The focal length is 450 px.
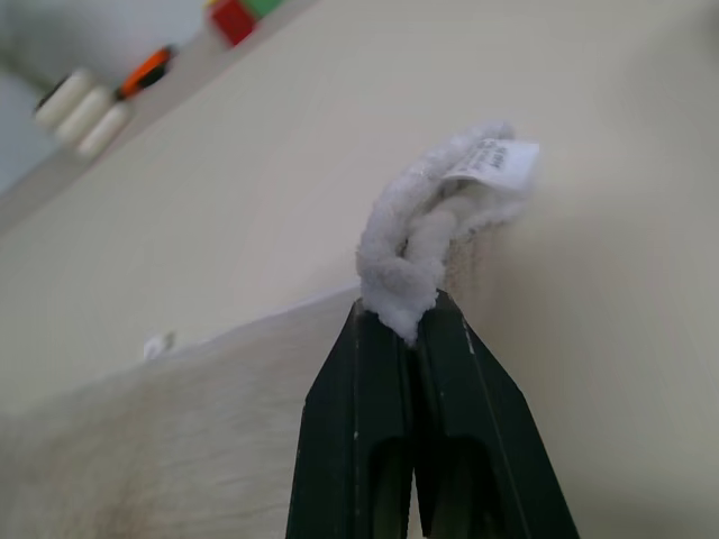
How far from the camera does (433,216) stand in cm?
9.7

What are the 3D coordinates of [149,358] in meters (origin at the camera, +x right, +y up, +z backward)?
(-0.120, -0.052, -0.259)

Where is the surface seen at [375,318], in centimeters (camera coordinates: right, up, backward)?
(0.3, -0.8, -7.3)

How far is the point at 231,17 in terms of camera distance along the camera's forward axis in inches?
19.18

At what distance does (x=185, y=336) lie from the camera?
10.01 inches

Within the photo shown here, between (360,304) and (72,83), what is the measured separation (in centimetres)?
75.3

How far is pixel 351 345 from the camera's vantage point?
7.0 cm

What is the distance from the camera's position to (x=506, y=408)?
0.205ft

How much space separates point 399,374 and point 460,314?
0.016 m

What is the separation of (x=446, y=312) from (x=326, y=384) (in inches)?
0.91

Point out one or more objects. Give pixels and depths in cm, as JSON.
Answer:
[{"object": "label", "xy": [494, 158], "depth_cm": 11.1}]

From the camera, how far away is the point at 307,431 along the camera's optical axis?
0.202ft

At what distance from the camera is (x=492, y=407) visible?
0.203 feet

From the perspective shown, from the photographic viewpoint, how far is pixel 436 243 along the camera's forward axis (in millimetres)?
87
